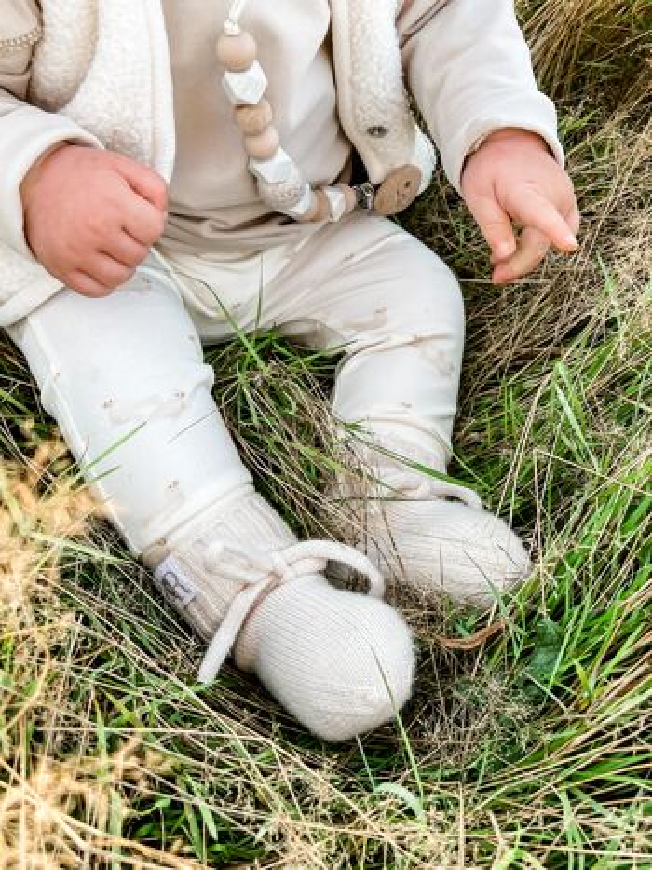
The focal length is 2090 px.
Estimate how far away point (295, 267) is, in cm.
91.4
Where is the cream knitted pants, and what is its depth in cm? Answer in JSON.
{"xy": [166, 377], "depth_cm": 81.8}
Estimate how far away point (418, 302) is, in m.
0.894
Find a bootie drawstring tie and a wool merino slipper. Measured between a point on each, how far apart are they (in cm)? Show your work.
Bootie drawstring tie: pixel (271, 578), depth ≈ 79.3 cm
Wool merino slipper: pixel (287, 615), depth ≈ 77.8 cm
Offset across the image ≈ 1.4 cm
Depth offset = 79.3 - 77.8 = 1.5 cm
Straight-line distance = sqrt(offset across the image^2 + depth offset^2) = sqrt(1.4^2 + 1.5^2) = 2.1 cm
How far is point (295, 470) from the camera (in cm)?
86.2
